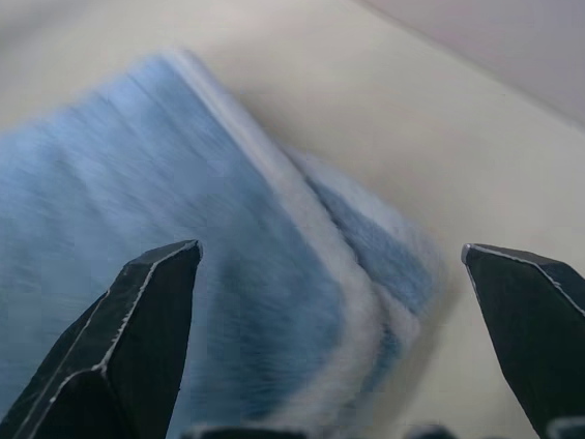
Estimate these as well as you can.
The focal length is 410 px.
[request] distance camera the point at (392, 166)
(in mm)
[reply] Approximately 169 mm.
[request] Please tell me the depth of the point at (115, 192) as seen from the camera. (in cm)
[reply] Somewhere near 14.4 cm.
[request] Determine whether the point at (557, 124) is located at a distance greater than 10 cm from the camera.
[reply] Yes.
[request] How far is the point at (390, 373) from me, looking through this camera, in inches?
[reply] 4.6 in or so.
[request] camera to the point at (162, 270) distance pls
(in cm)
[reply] I'd estimate 7.7 cm.
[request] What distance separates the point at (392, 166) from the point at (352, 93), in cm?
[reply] ~5.0 cm
